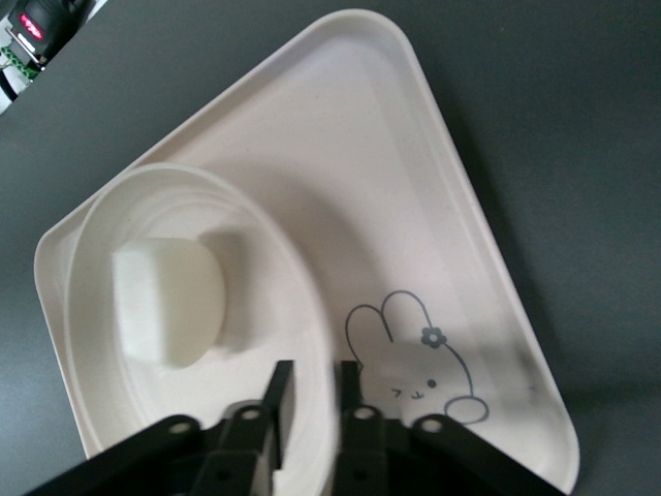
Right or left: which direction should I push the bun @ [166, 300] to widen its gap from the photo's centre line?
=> Left
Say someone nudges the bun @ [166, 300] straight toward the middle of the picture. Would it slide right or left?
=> Right
